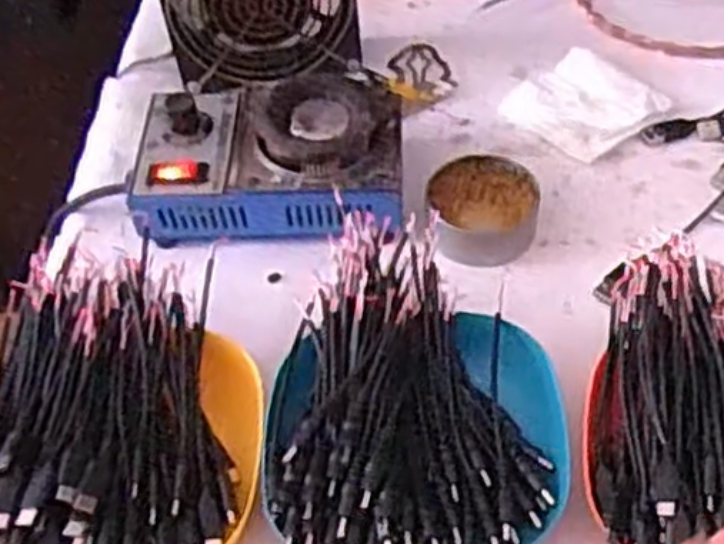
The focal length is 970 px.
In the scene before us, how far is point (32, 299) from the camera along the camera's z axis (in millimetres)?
498

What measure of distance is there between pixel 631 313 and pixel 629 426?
2.36 inches

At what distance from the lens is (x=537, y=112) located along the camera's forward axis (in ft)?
2.064

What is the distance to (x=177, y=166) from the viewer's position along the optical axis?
561 mm

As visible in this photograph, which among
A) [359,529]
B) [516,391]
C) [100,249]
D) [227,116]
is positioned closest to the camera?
[359,529]

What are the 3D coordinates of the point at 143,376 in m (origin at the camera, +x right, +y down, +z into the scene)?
(-0.103, 0.050, 0.472)

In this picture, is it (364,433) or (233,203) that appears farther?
(233,203)

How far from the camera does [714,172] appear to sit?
579mm

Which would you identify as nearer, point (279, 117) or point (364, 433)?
point (364, 433)

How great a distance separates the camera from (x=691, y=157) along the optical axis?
0.592 metres

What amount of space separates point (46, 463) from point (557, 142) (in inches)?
13.93

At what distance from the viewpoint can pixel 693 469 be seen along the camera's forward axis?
404mm

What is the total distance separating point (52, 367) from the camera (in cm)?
47.4

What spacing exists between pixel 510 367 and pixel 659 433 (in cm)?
8.1

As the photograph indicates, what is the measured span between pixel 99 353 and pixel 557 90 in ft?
1.112

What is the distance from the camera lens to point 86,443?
17.47 inches

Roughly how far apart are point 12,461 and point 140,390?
0.064 metres

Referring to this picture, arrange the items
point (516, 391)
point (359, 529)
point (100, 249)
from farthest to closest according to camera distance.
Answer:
point (100, 249), point (516, 391), point (359, 529)

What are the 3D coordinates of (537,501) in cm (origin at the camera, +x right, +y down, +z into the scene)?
(7.9, 10.4, 42.8)

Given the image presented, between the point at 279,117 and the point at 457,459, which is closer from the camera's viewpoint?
the point at 457,459

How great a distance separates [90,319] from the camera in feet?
1.608

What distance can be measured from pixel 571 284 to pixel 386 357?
0.135 metres

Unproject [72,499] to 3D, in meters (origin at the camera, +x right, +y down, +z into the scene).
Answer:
(-0.122, 0.097, 0.422)
